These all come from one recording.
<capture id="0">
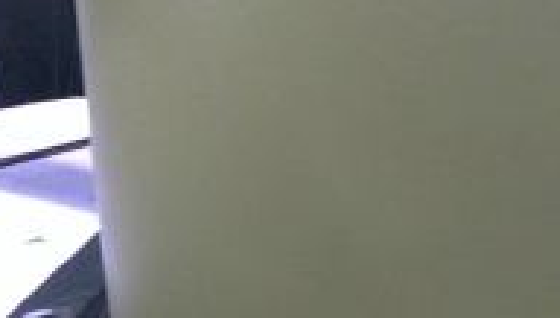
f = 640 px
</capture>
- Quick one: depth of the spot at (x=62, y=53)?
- 203 centimetres
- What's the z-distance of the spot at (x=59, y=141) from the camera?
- 49 centimetres
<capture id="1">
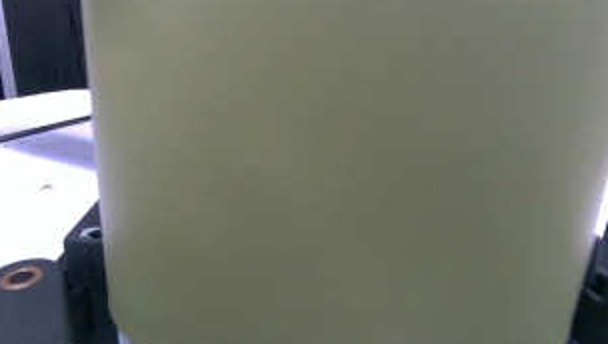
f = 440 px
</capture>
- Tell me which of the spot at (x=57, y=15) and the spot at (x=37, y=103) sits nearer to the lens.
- the spot at (x=37, y=103)
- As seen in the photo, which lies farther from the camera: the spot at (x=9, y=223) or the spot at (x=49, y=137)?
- the spot at (x=49, y=137)
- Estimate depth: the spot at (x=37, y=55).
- 172 centimetres
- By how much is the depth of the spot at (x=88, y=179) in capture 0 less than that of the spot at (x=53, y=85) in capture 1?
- 141 centimetres
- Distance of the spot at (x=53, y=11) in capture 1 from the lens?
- 175 centimetres
